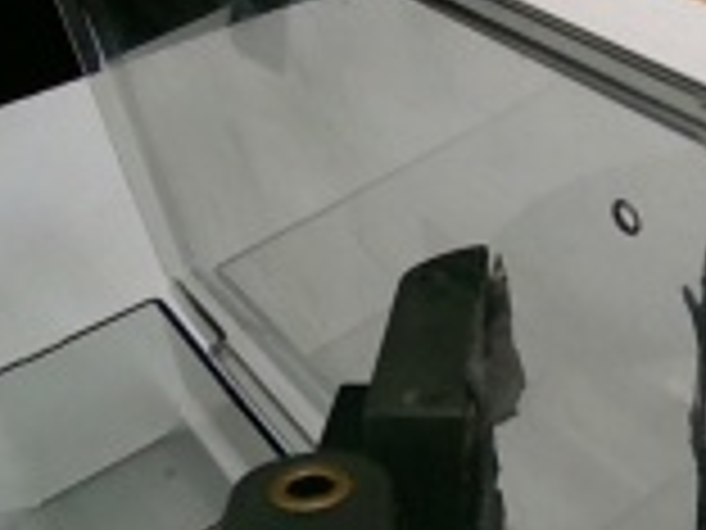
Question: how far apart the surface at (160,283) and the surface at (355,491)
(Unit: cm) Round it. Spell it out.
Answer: twenty-eight centimetres

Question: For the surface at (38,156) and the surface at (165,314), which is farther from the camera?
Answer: the surface at (38,156)

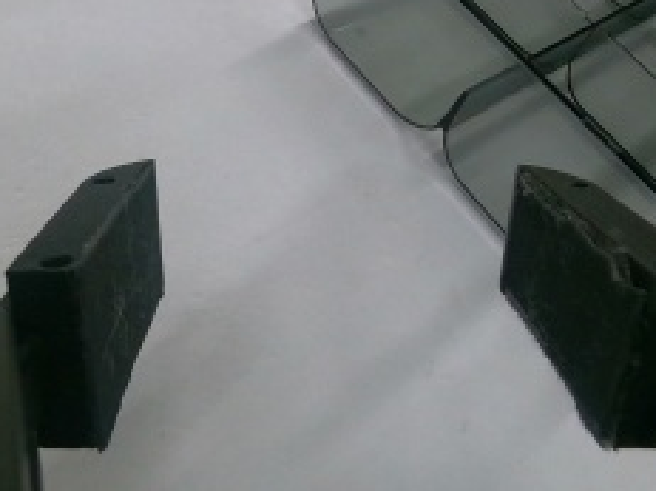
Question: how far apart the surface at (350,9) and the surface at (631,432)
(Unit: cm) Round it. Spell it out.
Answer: thirteen centimetres

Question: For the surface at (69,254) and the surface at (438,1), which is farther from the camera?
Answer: the surface at (438,1)

